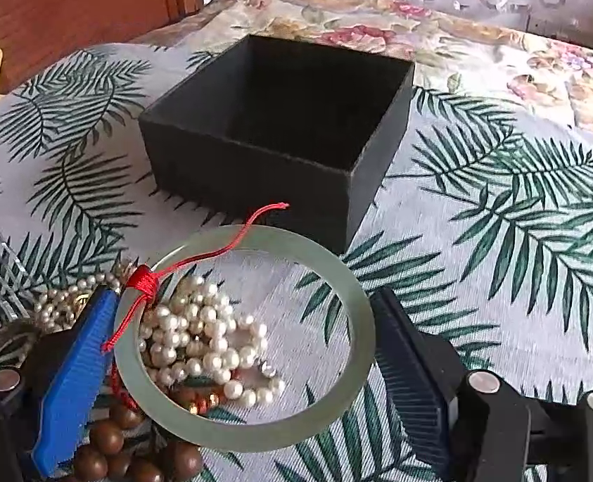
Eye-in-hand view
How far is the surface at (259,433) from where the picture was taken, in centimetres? Roughly 9.5cm from the viewpoint.
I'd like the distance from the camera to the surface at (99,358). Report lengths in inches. Roughly 3.7in from the viewpoint.
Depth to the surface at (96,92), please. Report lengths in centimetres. It's roughly 36.7cm from the lens.
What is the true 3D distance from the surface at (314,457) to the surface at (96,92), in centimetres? About 36.7cm, straight-line.
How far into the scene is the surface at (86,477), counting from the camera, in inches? 5.2in from the camera.
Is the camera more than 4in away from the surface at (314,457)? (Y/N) Y.
